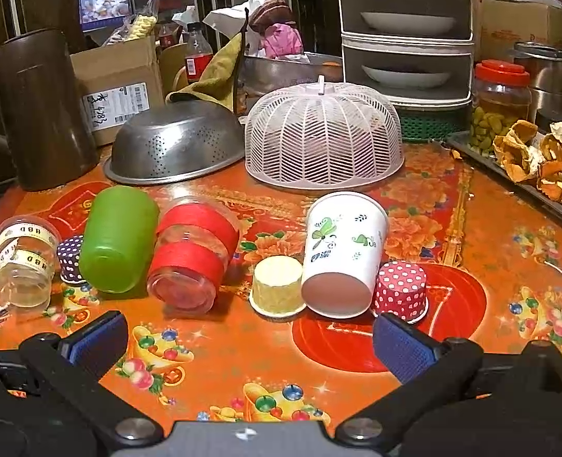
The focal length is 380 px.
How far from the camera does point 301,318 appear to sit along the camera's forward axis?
29.4 cm

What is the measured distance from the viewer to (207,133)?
550 millimetres

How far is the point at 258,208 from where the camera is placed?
17.47 inches

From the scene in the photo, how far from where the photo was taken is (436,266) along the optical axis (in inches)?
13.12

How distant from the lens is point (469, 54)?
0.523 meters

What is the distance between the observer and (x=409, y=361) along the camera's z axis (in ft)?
0.348

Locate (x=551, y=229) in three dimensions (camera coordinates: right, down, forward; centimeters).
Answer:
(30.9, 0.3, 35.9)

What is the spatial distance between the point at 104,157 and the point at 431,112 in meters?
0.568

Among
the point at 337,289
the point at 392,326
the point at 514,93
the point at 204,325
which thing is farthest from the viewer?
the point at 514,93

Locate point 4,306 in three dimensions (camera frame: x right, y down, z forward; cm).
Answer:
(-27.1, 8.0, 30.5)

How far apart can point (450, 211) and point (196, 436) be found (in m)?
0.412

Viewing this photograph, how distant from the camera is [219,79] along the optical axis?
0.685 metres

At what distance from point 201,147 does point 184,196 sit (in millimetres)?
97

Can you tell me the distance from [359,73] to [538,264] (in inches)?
17.94

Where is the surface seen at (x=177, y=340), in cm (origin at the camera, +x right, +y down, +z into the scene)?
(-7.9, 8.7, 28.0)

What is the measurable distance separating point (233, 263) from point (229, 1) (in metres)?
1.044

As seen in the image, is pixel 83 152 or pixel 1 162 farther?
pixel 1 162

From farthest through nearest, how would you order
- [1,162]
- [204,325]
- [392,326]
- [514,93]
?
[1,162] → [514,93] → [204,325] → [392,326]

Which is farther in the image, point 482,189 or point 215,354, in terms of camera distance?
point 482,189

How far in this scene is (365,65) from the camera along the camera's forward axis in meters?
0.612

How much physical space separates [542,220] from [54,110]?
0.704 m

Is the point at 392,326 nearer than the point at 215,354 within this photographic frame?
Yes

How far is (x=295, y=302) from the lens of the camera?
0.289m
